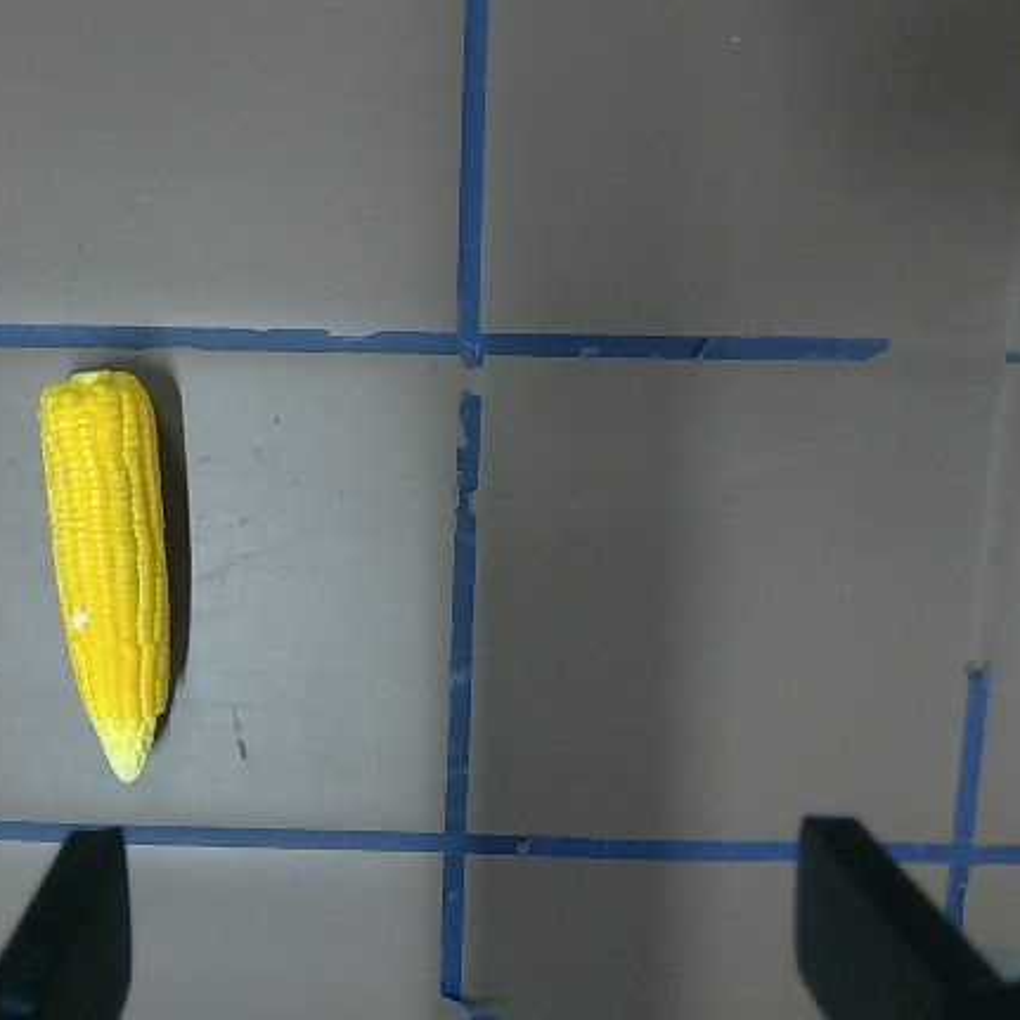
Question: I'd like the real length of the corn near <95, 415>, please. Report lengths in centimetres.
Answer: 18.5

